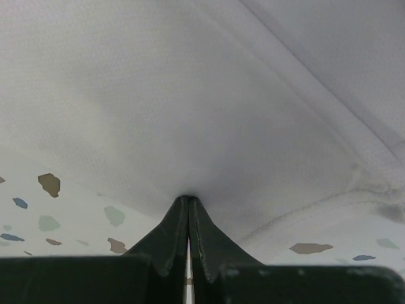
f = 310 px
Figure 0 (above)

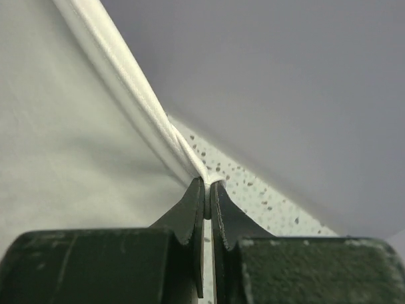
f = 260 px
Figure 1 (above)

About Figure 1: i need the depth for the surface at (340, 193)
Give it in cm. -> 73 cm
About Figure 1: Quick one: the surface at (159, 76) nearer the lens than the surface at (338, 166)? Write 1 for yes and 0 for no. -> 0
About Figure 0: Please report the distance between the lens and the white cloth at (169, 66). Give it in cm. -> 10 cm
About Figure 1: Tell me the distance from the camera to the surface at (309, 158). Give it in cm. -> 73 cm
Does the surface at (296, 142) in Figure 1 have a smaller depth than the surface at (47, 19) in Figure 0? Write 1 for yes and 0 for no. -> 0
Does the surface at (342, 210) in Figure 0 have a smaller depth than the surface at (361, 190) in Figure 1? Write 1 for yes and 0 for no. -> 1
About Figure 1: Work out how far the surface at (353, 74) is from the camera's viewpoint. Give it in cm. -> 55 cm
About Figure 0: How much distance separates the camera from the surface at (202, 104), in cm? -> 11 cm
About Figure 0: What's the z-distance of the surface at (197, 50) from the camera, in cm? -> 9 cm
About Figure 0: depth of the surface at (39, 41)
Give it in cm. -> 9 cm
